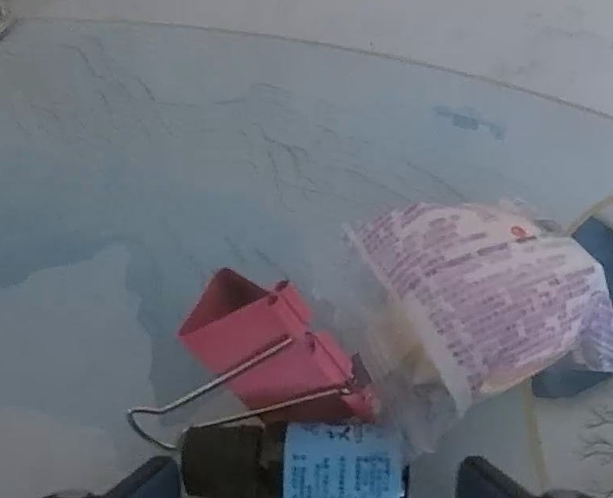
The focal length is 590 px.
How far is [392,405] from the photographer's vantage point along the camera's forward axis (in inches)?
5.84

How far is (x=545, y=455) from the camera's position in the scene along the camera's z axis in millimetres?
166

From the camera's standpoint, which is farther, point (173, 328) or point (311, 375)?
point (173, 328)

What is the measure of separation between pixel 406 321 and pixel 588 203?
0.450 ft

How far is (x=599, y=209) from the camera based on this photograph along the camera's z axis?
23.6 centimetres

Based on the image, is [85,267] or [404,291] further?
[85,267]

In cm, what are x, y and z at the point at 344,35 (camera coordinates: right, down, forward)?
(2.1, -12.5, 33.3)

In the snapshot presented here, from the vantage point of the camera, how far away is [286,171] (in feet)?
0.835

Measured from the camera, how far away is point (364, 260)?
16.9 centimetres

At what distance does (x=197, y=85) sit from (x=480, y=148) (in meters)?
0.148

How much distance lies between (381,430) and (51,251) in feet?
0.514

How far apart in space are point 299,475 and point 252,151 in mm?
159

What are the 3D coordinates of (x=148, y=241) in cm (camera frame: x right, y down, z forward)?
(-6.3, -0.4, 23.1)

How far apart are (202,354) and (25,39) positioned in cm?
32.8

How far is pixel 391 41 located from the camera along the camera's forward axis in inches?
12.90

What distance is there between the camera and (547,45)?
0.329m

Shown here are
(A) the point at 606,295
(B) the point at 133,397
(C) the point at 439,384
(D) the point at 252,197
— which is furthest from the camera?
(D) the point at 252,197

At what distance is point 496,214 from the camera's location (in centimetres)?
17.1

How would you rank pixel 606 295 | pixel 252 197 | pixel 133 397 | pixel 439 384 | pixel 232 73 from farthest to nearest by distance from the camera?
pixel 232 73 > pixel 252 197 > pixel 133 397 > pixel 606 295 > pixel 439 384

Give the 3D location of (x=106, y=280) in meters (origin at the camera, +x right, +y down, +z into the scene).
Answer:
(-0.076, 0.011, 0.219)

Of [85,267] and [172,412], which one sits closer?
[172,412]

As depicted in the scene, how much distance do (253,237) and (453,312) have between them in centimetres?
10.3

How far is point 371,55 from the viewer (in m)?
0.316
